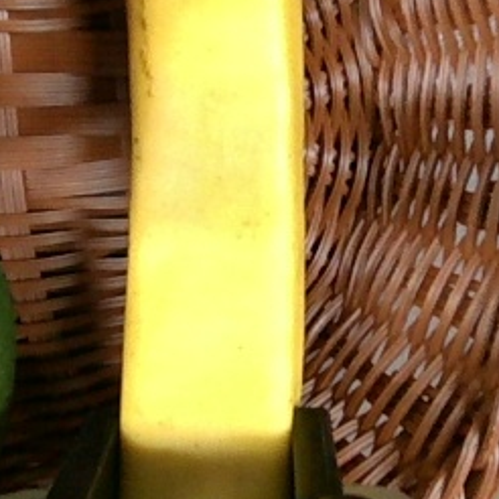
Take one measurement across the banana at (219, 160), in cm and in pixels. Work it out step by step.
Real size ≈ 3.0 cm
Edge pixels: (131, 163), (303, 158)
Size in pixels = √((303 - 131)² + (163 - 158)²) = 172 px
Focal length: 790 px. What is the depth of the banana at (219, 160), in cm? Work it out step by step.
Depth = focal length · real size / size in pixels = 790 · 3.0 / 172 = 13.8 cm
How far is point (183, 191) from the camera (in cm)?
13.5
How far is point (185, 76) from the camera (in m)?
0.134
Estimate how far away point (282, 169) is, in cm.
13.5
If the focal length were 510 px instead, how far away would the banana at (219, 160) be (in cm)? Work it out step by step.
Depth = focal length · real size / size in pixels = 510 · 3.0 / 172 = 8.9 cm
